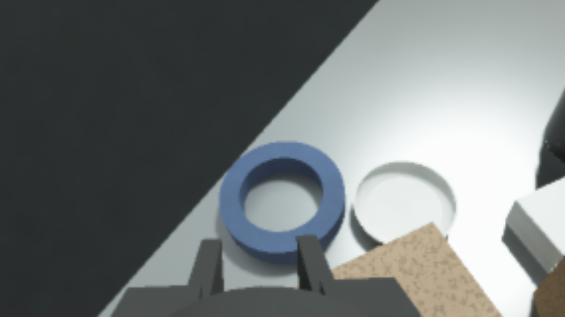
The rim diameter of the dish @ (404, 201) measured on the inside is 8 centimeters.
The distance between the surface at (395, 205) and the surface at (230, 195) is 15 centimeters.
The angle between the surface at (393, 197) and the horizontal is 0 deg.
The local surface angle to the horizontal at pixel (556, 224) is 1 deg.
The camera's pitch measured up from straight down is 35 deg.
